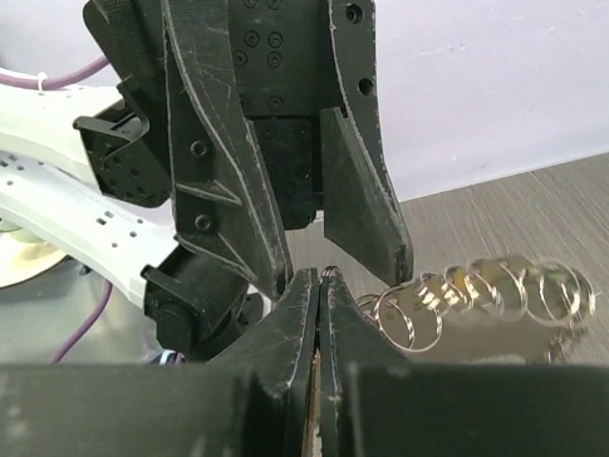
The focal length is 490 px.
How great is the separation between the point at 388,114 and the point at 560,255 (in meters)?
0.30

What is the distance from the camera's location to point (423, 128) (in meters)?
0.70

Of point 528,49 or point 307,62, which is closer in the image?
point 307,62

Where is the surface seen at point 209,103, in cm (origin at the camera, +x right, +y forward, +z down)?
(-3.3, 17.2, -4.3)

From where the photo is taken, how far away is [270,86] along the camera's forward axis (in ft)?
0.68

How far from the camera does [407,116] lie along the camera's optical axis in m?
0.69

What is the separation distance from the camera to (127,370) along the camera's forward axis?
0.04 metres

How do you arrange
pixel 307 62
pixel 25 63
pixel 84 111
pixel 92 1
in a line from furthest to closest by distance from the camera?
1. pixel 25 63
2. pixel 84 111
3. pixel 92 1
4. pixel 307 62

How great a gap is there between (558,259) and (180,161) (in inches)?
17.68

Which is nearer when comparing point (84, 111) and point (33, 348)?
point (84, 111)

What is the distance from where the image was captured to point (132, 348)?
589mm

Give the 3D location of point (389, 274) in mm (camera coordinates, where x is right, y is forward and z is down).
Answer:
(28, 159, 15)

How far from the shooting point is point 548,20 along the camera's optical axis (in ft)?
2.01

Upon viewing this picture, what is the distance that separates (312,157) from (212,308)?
238 millimetres

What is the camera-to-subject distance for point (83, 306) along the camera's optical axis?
2.257 ft

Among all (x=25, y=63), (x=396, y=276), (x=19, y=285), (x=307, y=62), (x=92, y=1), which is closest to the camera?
(x=396, y=276)

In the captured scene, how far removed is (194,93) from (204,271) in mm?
274

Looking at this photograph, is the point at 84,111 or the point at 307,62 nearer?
the point at 307,62

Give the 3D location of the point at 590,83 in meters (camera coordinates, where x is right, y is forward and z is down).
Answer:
(0.396, 0.657, -0.201)

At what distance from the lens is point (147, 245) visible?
43.4 centimetres

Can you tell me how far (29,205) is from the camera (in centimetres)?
43.2

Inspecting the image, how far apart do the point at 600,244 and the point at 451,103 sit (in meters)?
0.28

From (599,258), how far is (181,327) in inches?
16.53
